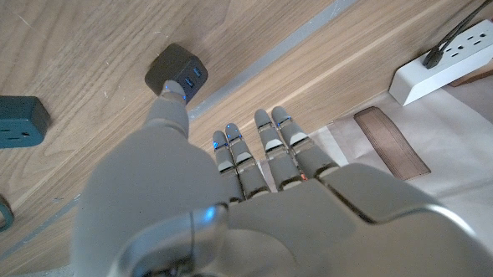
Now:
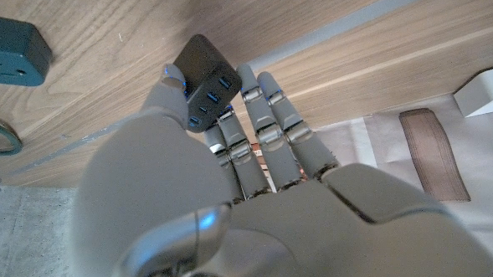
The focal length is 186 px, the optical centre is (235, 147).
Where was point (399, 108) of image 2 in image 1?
[352, 111]
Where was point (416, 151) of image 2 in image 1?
[375, 142]
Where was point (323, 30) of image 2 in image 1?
[260, 61]
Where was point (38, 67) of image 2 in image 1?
[40, 128]
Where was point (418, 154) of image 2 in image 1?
[378, 144]
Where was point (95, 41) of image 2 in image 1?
[86, 101]
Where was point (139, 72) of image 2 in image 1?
[123, 120]
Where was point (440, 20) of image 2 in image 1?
[342, 39]
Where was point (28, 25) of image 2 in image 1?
[33, 98]
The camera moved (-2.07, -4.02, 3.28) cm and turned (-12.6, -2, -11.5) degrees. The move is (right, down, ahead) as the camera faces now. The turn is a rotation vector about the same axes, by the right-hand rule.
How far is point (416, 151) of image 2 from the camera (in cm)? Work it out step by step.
Same point in image 1: (375, 142)
Lens distortion: small
With the camera's turn undone = (375, 142) rotated by (12.6, 2, 11.5) degrees = (390, 130)
Disparity in x = 390 - 416 = -26 px
Pixels from centre = 390 - 235 = 155 px
Depth = (focal length * move right - pixels from centre * move ahead) / disparity = (186 * (-2.07) - 155 * 3.28) / (-26) = (-385.02 - 508.4) / (-26) = -893.42 / (-26) = 34.4 cm
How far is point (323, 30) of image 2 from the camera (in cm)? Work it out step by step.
Same point in image 1: (260, 61)
Lens distortion: small, but non-square pixels can throw off triangulation
Estimated depth ≈ 19.0 cm
